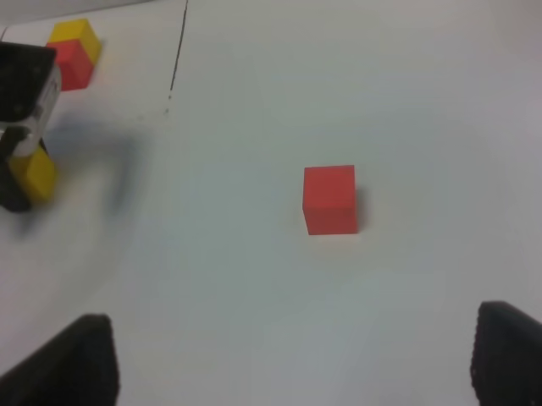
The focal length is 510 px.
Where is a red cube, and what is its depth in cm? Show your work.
Location: (331, 199)
Endpoints: (328, 165), (330, 234)
Size in pixels = sqrt((330 - 328)^2 + (234 - 165)^2) = 69 px
Physical size: about 5.6 cm
Distance = focal length * physical size / size in pixels = 510 * 5.6 / 69 = 41.4 cm
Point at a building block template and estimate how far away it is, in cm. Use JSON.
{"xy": [71, 52], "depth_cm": 57.7}
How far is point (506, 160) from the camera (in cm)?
44.2
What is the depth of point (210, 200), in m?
0.467
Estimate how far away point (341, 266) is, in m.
0.404
